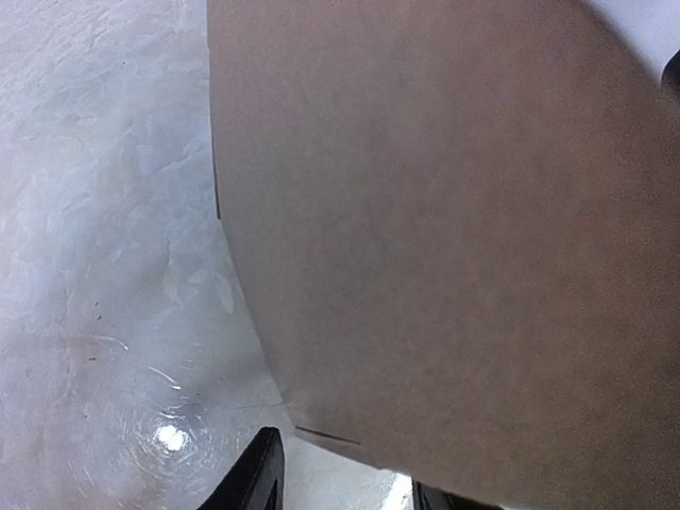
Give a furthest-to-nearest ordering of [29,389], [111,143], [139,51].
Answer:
1. [139,51]
2. [111,143]
3. [29,389]

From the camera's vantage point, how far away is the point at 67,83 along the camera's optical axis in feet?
0.676

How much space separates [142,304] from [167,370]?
0.034 m

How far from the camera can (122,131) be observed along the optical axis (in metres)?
0.197

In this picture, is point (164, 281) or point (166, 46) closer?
point (164, 281)

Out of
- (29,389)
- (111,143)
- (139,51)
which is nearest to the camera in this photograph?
(29,389)

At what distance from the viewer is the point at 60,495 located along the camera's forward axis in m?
0.110

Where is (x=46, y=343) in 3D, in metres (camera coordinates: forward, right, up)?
(0.138, -0.142, -0.042)

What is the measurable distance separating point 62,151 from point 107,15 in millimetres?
173

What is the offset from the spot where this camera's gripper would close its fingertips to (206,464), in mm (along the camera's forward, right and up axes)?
(41, -58, -38)

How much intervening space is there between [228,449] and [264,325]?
0.188ft

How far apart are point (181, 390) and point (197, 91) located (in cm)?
18.4

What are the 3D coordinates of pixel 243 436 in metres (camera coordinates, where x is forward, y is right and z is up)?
(0.144, -0.041, -0.077)

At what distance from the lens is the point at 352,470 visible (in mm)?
146

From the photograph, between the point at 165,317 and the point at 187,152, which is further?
the point at 187,152

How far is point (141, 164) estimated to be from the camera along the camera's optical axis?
0.621ft

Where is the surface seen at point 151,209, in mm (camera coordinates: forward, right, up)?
(179, -100, 24)

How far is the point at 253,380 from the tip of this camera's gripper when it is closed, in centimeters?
7.3

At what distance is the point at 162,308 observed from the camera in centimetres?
15.9

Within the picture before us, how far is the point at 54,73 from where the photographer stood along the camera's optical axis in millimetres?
208

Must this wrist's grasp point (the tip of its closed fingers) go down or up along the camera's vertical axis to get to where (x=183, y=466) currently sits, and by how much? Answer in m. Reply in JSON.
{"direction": "down", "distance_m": 0.039}

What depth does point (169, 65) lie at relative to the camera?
0.746ft

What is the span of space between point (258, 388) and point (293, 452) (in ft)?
0.105

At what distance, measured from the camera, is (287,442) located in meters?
0.146

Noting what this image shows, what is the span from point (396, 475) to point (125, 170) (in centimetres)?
21.2

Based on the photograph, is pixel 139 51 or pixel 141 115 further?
pixel 139 51
